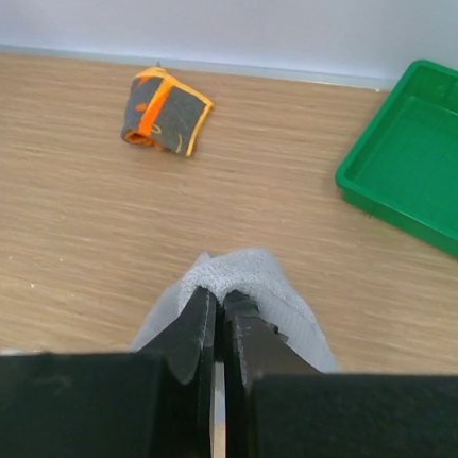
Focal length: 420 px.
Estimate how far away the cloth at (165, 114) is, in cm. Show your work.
Actual span: about 11.9 cm
Endpoints: (129, 98), (199, 129)
Apparent span = sqrt((199 - 129)^2 + (129 - 98)^2) = 77 px
Depth = focal length * actual span / apparent span = 420 * 11.9 / 77 = 64.9 cm
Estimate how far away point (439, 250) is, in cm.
54.1
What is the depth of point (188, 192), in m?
0.625
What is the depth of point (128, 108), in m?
0.643
